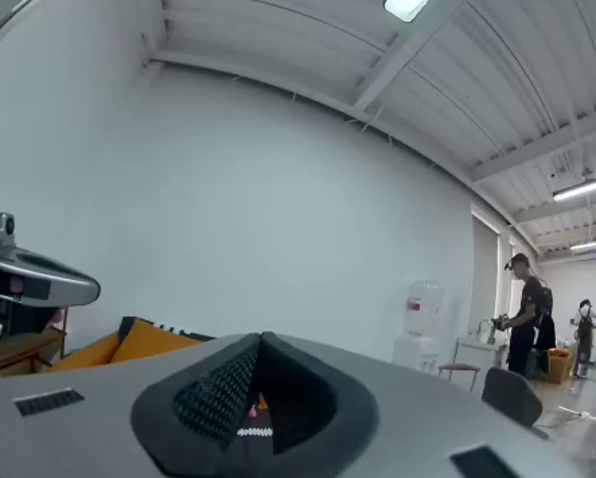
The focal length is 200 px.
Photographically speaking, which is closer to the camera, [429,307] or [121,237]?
[121,237]

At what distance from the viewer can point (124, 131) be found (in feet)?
3.75

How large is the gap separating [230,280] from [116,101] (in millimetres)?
1704

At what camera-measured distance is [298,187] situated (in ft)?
5.26

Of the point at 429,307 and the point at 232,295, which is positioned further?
the point at 429,307

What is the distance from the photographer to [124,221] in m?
1.08

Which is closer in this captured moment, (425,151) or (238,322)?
(238,322)

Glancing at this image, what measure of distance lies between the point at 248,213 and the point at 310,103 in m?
1.35

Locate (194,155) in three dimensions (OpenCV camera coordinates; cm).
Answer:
(-76.7, -63.7, 133.6)

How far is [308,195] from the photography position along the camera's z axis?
162.4cm

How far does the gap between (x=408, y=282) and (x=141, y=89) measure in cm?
299.5

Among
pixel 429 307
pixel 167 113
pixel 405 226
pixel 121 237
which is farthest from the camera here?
pixel 405 226

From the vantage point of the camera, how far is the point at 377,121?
1.85 metres

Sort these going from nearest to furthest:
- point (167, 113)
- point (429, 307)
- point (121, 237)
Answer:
point (121, 237) → point (167, 113) → point (429, 307)

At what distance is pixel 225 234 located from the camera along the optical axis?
1333mm

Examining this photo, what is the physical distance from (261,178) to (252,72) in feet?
3.40

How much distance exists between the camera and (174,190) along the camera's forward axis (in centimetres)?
124.3

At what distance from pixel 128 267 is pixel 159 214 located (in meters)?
0.42

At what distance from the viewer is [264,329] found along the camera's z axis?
132.5 centimetres

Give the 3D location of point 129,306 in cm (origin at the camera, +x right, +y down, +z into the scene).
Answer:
(-107.0, 45.6, 101.4)

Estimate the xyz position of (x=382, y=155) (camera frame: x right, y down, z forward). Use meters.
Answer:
(0.920, -0.869, 2.050)

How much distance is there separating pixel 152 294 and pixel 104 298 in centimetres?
35.6

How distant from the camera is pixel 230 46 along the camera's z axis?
134.2 cm
